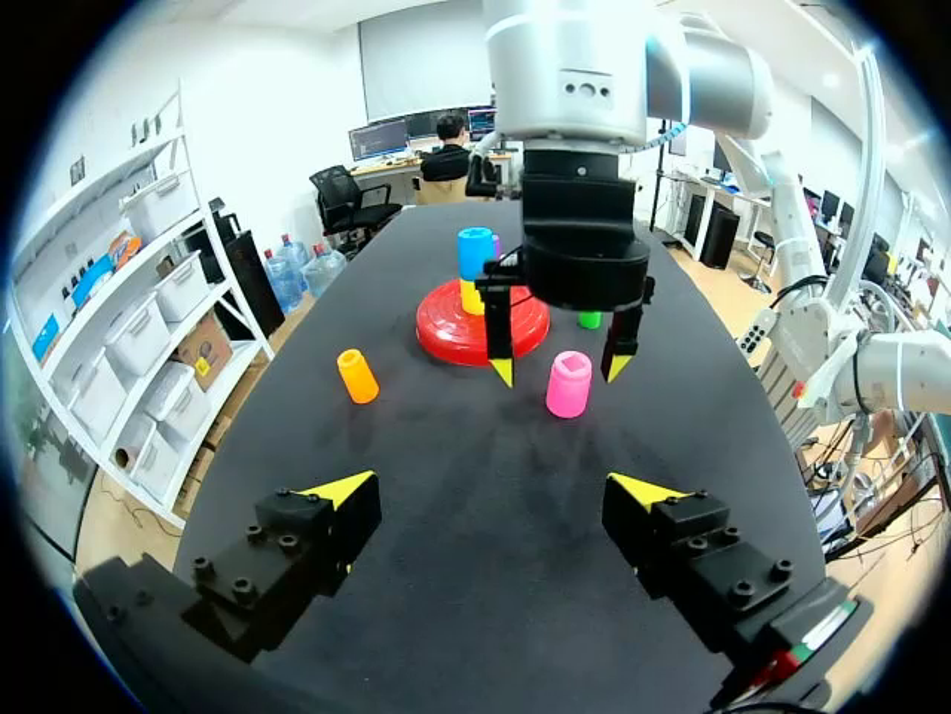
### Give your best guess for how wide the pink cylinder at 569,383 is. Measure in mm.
35 mm

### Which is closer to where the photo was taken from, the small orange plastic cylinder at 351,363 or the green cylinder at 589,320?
the small orange plastic cylinder

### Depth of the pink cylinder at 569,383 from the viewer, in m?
0.264 m

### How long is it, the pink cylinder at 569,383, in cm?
6.3 cm

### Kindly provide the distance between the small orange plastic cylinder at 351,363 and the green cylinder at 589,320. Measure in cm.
28.4 cm

